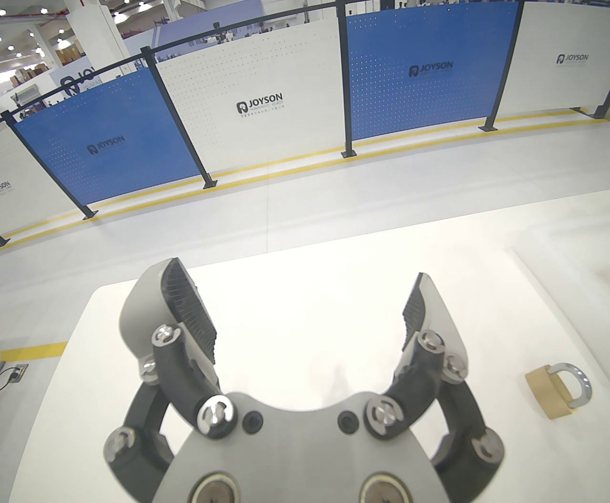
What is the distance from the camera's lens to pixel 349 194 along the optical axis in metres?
1.75

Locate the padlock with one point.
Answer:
[557, 391]

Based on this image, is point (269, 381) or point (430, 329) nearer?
point (430, 329)

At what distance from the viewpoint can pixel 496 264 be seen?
0.31m

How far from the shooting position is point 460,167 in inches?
68.67

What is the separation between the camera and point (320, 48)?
63.86 inches

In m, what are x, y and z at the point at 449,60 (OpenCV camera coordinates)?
(1.216, -1.627, 1.710)

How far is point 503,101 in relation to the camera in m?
1.97

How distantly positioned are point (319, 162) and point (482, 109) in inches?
63.83

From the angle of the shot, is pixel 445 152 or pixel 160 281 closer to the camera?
pixel 160 281

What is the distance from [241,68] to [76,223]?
2334mm

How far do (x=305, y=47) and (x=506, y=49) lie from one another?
1667 mm

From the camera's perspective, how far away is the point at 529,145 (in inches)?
71.05

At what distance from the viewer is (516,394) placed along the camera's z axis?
8.26 inches

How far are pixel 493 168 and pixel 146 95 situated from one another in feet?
9.14

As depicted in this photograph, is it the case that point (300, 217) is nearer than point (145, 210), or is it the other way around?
point (300, 217)

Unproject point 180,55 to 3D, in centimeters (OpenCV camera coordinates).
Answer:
(-87.5, -150.5, 156.9)

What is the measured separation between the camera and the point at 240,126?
1964 millimetres
